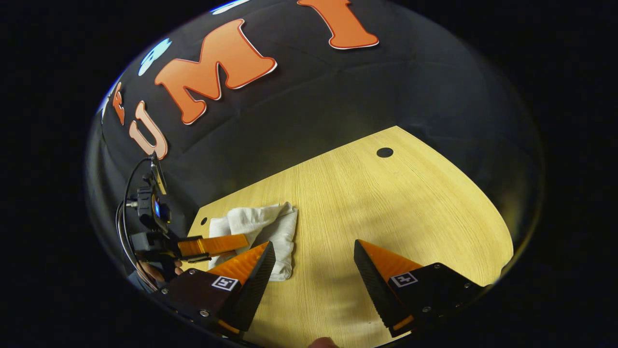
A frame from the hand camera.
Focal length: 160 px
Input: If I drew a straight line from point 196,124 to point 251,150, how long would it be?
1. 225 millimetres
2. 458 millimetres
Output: 1.
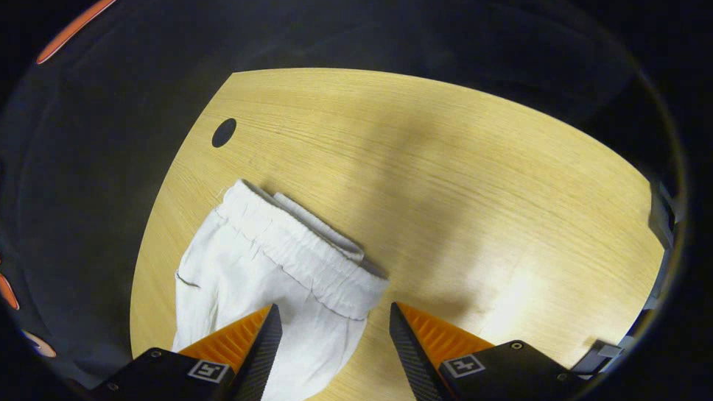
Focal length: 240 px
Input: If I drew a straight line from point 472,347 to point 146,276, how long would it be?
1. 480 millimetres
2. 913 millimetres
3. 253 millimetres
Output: 1.
